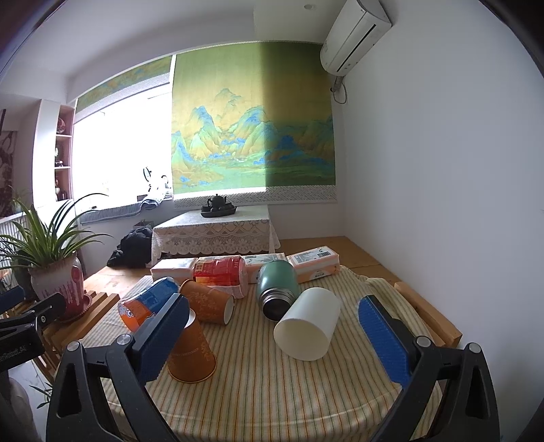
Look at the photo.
### If I'm looking through this camera, how far away is the green flask @ (277, 289)?
0.33 meters

### How far back from the lens is the surface at (250, 95)?
1.55 meters

### So how far is the white cup @ (307, 328) from the green flask @ (277, 289)?
0.10 meters

### How far back from the lens is the striped cloth @ (272, 391)?
0.20 meters

